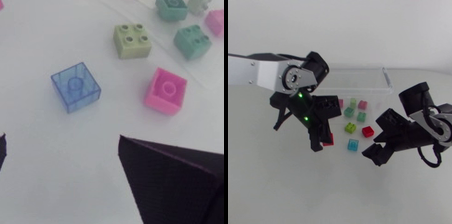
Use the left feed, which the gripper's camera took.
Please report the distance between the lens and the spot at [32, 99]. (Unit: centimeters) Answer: It's about 18.3cm away.
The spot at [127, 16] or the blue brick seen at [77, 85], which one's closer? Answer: the blue brick seen at [77, 85]
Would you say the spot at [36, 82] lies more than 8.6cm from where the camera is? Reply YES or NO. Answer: YES
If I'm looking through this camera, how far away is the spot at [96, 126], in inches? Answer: Depth: 7.2in.
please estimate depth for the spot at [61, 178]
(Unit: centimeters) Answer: Roughly 16.2cm from the viewpoint.
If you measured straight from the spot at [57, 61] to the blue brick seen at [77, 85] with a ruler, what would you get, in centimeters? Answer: Roughly 4.9cm in a straight line.
